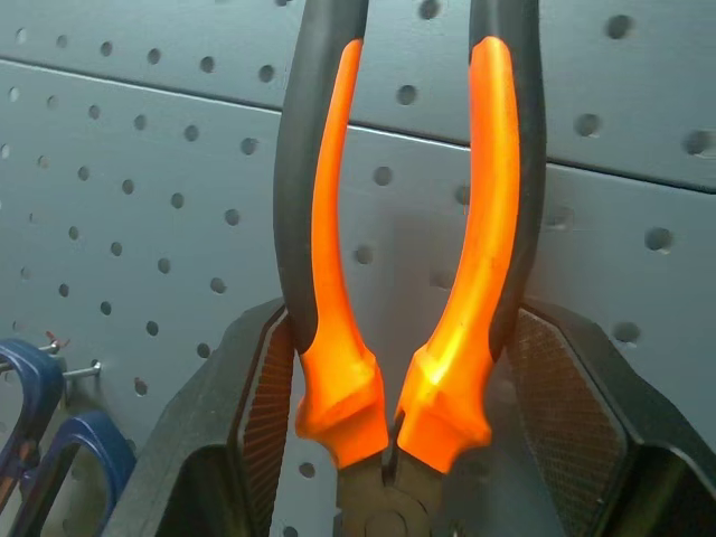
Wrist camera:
<question>I want to know how far the point at (393, 18) is from the camera. Measure in mm.</question>
<answer>Estimated at 125 millimeters.</answer>
<question>Which sits closer to the camera, the point at (558, 260) or the point at (48, 50), in this frame?</question>
<answer>The point at (558, 260) is nearer.</answer>
<question>Say the depth of the point at (227, 102). Measure in mm.</question>
<answer>144 millimeters from the camera.</answer>
<question>Estimate how far from the lens the point at (364, 446) is. Measure in mm.</question>
<answer>Around 84 millimeters.</answer>
<question>Checking: how far is the point at (317, 69) from my camera right now? Measure in mm.</question>
<answer>Maybe 71 millimeters.</answer>
<question>How far does the camera sit from the point at (528, 180)? Measure in mm.</question>
<answer>The point at (528, 180) sits about 75 millimeters away.</answer>
